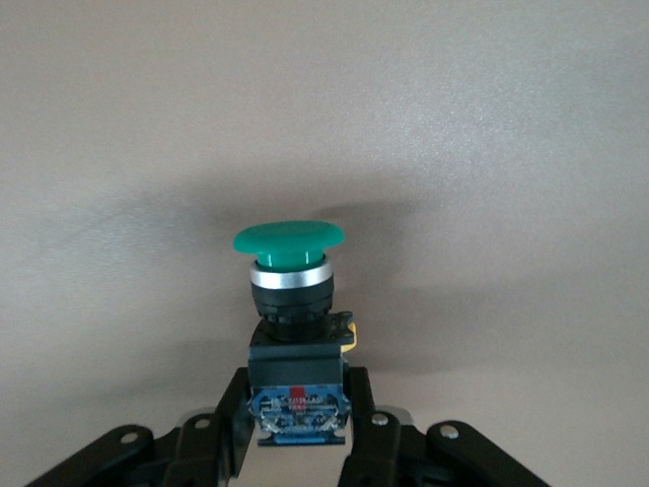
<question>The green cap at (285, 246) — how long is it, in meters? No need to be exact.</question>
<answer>0.04</answer>
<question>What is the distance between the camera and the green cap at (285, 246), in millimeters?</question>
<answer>133</answer>
